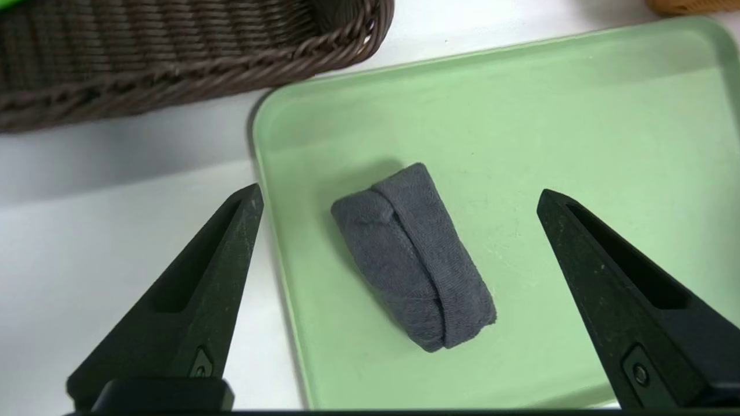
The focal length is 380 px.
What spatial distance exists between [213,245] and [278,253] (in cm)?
17.4

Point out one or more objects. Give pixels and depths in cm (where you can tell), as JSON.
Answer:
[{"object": "cloth", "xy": [411, 261], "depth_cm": 22.3}, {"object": "dark basket", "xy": [173, 63]}, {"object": "tray", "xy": [580, 115], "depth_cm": 29.3}]

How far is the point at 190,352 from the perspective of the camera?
2.79 inches

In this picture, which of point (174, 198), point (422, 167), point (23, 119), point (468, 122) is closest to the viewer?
point (23, 119)

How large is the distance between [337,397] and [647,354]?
0.223m

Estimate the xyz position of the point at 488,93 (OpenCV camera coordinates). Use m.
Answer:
(0.091, -0.088, 0.288)

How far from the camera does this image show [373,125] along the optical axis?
27.8cm

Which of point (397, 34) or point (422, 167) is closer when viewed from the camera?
point (422, 167)

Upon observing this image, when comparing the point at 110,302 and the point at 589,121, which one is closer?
the point at 110,302

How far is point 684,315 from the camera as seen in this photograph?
0.237 feet

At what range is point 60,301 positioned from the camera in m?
0.249

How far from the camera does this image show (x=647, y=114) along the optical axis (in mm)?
298

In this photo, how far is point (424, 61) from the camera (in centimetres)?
28.2

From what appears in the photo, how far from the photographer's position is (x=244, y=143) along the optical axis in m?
0.270

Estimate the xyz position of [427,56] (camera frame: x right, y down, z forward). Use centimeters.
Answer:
(4.4, -11.6, 28.6)

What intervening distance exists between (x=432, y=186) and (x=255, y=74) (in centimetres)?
12.5

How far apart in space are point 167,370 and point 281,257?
204mm

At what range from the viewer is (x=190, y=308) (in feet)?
0.245
